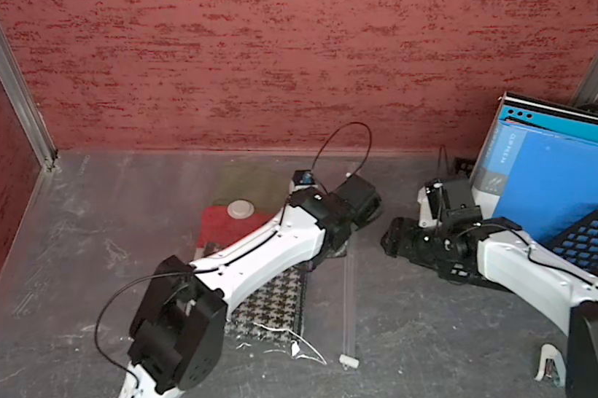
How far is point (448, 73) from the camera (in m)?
1.085
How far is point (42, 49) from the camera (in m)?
1.061
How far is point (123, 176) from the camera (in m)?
1.191
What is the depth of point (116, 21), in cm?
100.1
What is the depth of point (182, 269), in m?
0.574
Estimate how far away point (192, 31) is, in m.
1.012
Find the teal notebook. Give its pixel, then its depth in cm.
(532, 113), 87.5 cm
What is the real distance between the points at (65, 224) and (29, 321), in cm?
21.1
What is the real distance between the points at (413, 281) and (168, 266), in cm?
59.7
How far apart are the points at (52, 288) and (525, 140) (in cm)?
87.4
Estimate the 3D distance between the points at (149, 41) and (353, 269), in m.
0.596
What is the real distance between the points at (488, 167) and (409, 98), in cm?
30.4
